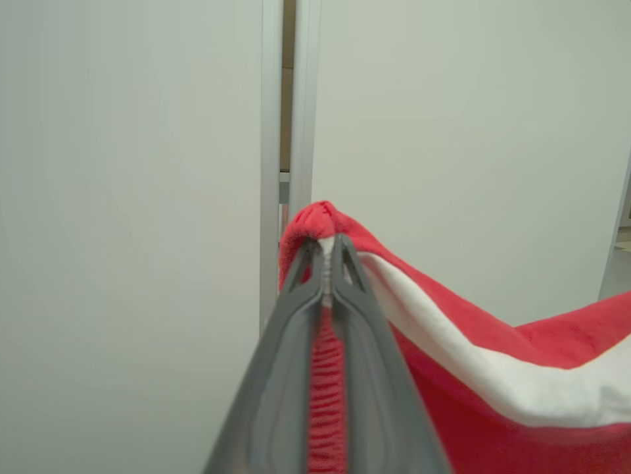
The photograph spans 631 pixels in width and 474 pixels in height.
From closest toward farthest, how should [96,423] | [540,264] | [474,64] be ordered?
[96,423] → [474,64] → [540,264]

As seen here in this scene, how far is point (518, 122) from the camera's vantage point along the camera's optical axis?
68.7cm

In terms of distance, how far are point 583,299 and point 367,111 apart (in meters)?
0.893

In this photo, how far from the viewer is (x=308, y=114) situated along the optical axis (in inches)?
20.55

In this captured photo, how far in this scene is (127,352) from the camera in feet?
1.668

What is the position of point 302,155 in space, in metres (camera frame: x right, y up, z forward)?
(-0.021, 0.137, 0.536)

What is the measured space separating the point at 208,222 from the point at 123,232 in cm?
12.1

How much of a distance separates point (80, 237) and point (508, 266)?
86.9cm

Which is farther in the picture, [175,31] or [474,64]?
[474,64]

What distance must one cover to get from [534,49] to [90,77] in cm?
83.1

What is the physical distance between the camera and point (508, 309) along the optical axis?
2.652 ft

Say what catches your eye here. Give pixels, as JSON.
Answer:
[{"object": "garment", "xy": [553, 356]}]

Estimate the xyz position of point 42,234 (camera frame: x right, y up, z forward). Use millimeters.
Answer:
(-376, 4, 432)

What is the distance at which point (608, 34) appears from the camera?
2.398ft

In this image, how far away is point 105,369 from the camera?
0.502m

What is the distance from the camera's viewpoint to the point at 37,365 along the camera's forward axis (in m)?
0.466

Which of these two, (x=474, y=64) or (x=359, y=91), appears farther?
(x=474, y=64)

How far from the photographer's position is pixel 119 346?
502 millimetres
